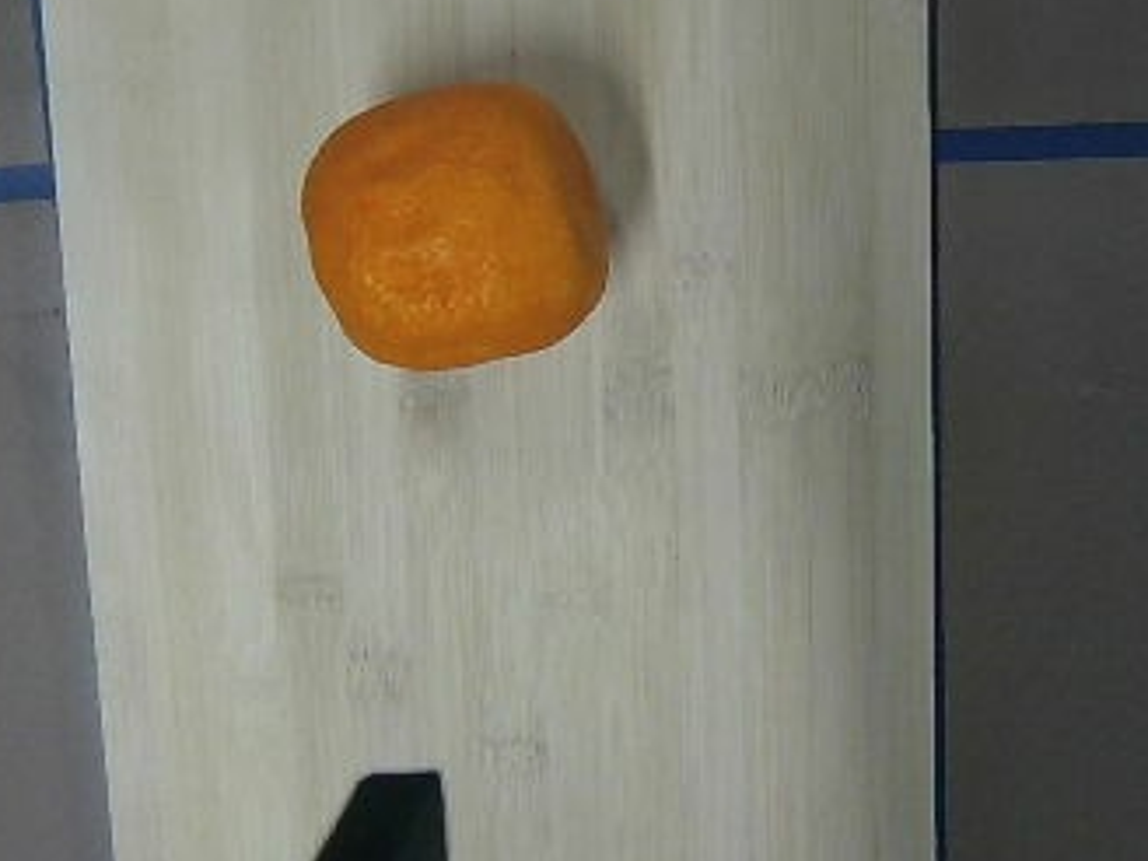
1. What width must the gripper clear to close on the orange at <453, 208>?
Approx. 0.070 m.
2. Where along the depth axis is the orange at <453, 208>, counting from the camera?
Approx. 0.394 m.
